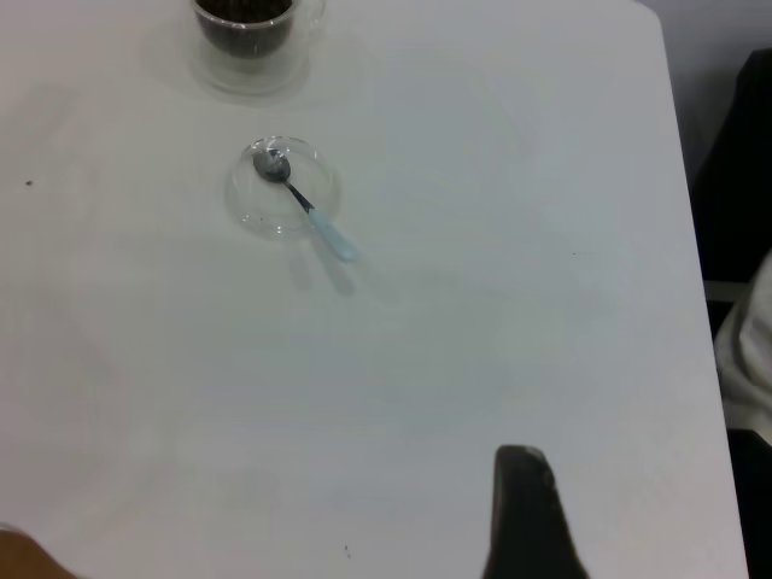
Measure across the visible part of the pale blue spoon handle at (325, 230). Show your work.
True size ≈ 5.1 cm
Edges: (309, 212), (353, 260)
Size in the image = √((353 - 309)² + (260 - 212)²) = 65 px
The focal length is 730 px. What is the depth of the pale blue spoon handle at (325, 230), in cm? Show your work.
Depth = focal length · true size / size in the image = 730 · 5.1 / 65 = 57.3 cm
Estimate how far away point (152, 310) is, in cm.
50.0
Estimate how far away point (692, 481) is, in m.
0.485
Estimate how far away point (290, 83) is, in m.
0.619
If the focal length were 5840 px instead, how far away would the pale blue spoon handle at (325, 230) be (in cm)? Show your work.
Depth = focal length · true size / size in the image = 5840 · 5.1 / 65 = 458.2 cm
